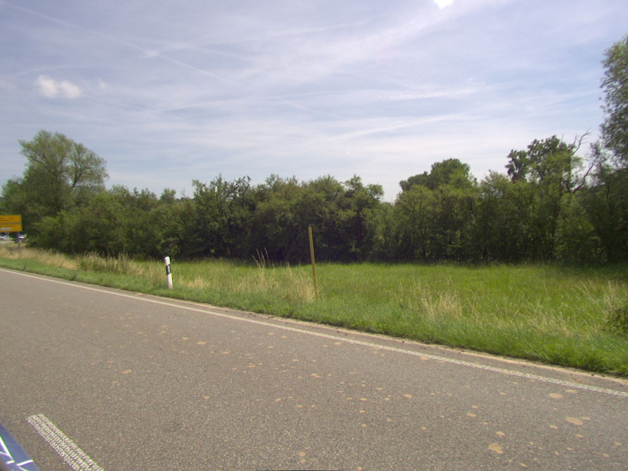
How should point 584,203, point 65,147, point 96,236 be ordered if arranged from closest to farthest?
point 584,203 → point 96,236 → point 65,147

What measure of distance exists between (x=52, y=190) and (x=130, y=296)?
168 feet

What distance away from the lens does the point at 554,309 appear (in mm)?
10355

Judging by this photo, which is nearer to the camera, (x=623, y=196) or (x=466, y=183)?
(x=623, y=196)

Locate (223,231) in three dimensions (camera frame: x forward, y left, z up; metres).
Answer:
(30.21, 7.00, 0.28)

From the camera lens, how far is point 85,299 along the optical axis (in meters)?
9.79

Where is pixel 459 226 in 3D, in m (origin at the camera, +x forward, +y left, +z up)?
(24.98, -9.20, 0.54)

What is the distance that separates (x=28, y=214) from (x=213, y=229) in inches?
1288

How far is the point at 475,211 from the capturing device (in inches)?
935

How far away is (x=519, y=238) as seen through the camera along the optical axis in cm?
2190

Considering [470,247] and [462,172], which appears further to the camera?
[462,172]

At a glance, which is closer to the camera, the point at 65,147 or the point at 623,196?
the point at 623,196

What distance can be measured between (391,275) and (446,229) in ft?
24.2

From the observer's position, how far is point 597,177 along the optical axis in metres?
21.5

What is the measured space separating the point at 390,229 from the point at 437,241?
3372 millimetres

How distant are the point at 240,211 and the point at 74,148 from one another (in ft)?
118

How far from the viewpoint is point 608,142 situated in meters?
22.6

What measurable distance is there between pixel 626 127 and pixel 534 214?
627 cm

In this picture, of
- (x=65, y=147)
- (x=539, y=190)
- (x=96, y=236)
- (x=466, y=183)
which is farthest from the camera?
(x=65, y=147)

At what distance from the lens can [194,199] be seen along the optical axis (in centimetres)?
3119

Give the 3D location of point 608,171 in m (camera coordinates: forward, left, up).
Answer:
(20.51, -15.09, 3.19)

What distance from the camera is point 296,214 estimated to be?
84.1 ft

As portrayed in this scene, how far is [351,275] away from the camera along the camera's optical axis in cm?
1997
